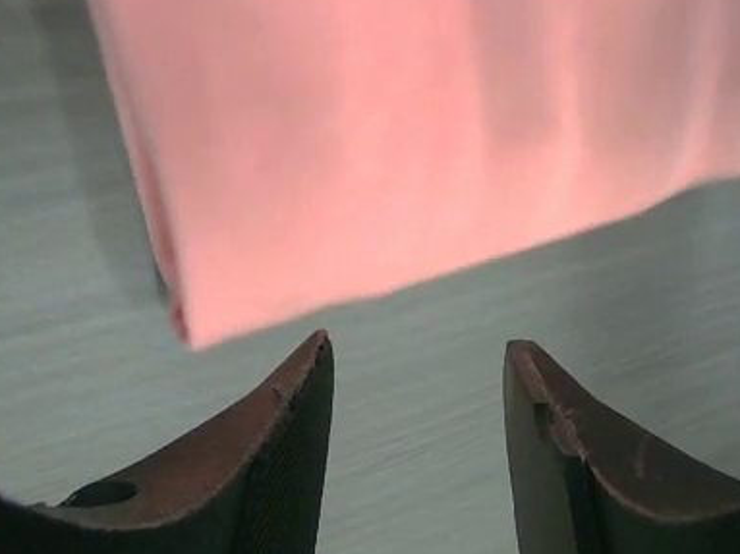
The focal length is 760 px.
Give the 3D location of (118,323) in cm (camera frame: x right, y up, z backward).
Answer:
(-7.8, -1.4, -24.7)

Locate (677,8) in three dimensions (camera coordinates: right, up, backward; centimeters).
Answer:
(10.1, 8.9, -23.9)

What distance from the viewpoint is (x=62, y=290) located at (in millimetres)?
235

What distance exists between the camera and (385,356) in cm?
30.0

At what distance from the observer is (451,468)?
1.136 ft

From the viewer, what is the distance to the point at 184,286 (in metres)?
0.208

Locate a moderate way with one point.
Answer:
(439,58)

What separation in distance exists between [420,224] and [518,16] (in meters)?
0.067

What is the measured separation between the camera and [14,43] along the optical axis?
0.654ft

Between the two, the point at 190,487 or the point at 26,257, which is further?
the point at 26,257

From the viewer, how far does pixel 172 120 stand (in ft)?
0.631

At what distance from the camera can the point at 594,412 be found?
0.329ft

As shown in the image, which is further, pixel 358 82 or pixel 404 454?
pixel 404 454

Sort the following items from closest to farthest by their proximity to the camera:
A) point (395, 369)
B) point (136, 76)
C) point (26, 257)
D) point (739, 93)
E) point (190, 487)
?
1. point (190, 487)
2. point (136, 76)
3. point (26, 257)
4. point (739, 93)
5. point (395, 369)

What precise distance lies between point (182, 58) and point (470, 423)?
0.212 meters

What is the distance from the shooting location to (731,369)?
0.410 m

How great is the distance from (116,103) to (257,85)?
0.036 m

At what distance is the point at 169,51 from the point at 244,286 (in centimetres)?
6.5
